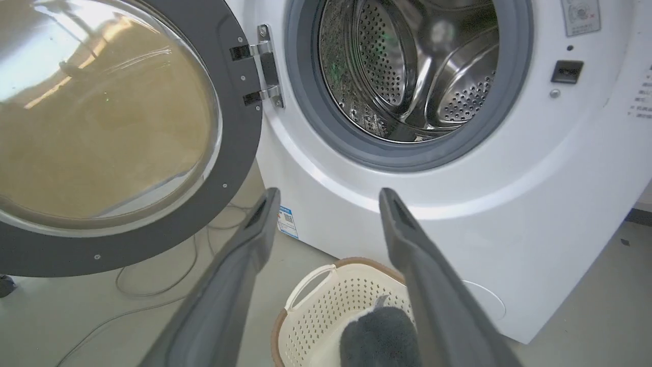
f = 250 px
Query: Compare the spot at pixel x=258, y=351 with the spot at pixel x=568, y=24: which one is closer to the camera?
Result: The spot at pixel x=568, y=24
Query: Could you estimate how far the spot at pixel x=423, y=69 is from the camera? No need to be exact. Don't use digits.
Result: Sixty-five centimetres
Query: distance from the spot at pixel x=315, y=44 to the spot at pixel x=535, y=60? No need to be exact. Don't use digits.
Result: Thirty-one centimetres
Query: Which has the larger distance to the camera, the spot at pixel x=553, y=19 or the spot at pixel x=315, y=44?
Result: The spot at pixel x=315, y=44
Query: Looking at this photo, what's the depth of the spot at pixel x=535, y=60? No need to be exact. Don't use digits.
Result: Twenty-five centimetres
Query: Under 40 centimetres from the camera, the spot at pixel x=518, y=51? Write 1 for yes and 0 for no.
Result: 1
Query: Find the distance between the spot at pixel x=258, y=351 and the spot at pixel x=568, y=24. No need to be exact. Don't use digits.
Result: Sixty-seven centimetres
